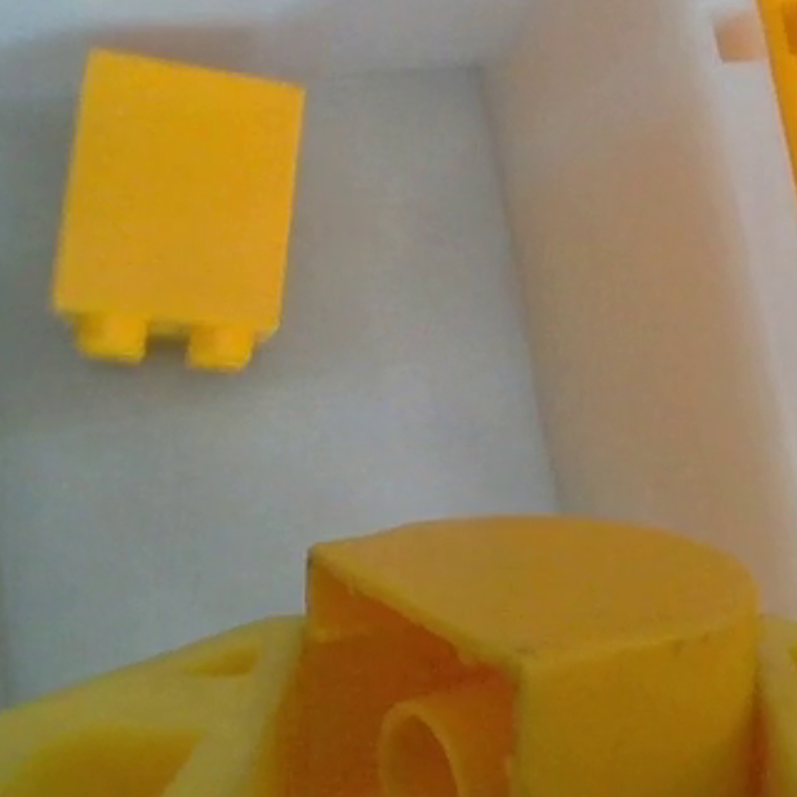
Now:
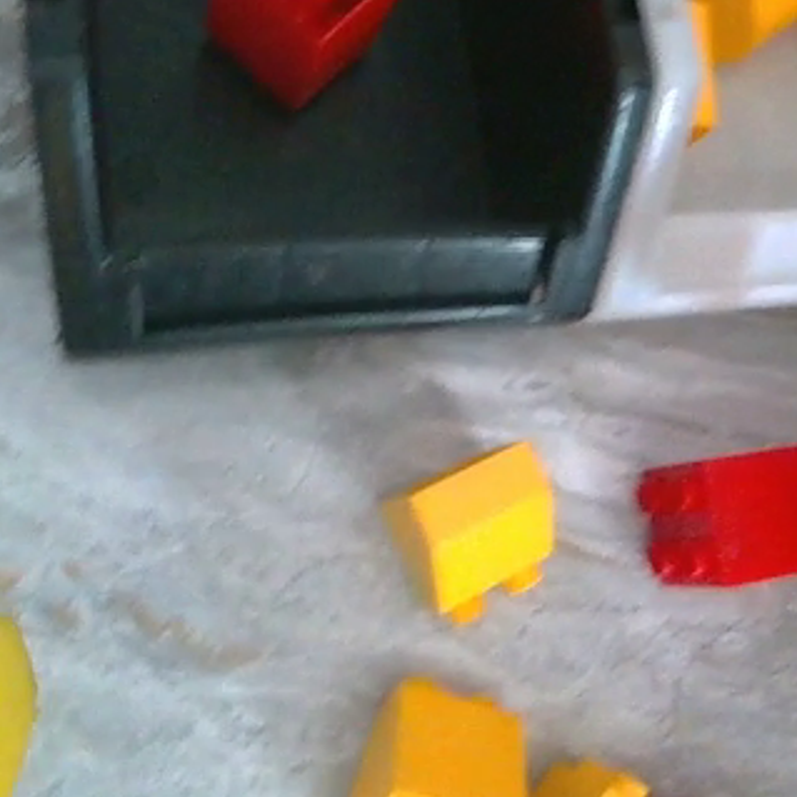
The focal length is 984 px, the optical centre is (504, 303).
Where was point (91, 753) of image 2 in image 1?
out of view
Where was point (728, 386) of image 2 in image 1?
out of view
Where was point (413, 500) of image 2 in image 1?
out of view
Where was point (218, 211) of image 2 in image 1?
out of view
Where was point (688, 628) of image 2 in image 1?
out of view
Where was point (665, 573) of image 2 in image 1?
out of view
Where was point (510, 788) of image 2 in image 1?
out of view
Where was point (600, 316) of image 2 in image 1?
out of view
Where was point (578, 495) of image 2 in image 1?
out of view
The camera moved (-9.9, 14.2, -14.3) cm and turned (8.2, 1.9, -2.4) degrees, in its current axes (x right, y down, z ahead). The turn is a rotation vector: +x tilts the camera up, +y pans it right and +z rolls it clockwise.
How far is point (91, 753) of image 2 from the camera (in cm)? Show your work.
In image 1: out of view, so can't triangulate
Depth ~ 20.8 cm
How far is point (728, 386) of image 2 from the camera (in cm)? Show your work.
In image 1: out of view, so can't triangulate
Depth ~ 28.7 cm
